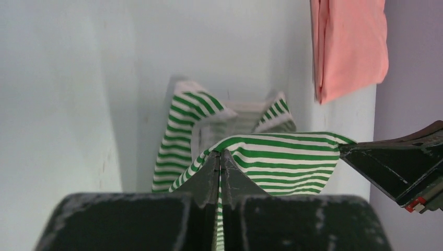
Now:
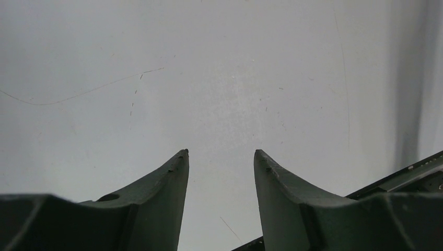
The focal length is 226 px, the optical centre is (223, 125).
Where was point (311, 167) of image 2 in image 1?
out of view
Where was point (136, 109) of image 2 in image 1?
out of view
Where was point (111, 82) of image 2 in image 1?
out of view
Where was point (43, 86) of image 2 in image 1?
out of view
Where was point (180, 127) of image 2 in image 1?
out of view
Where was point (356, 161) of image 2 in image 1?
out of view
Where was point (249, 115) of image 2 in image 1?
out of view
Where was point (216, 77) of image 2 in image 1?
out of view
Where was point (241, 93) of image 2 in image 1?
out of view
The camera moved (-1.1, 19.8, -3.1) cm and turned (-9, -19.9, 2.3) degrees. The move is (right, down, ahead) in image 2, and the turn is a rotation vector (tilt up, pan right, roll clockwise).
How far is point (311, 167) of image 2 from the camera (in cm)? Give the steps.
In image 1: out of view, so can't triangulate
Depth ≈ 38.8 cm
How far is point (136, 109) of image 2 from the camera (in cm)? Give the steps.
In image 1: out of view, so can't triangulate
Depth ≈ 27.4 cm
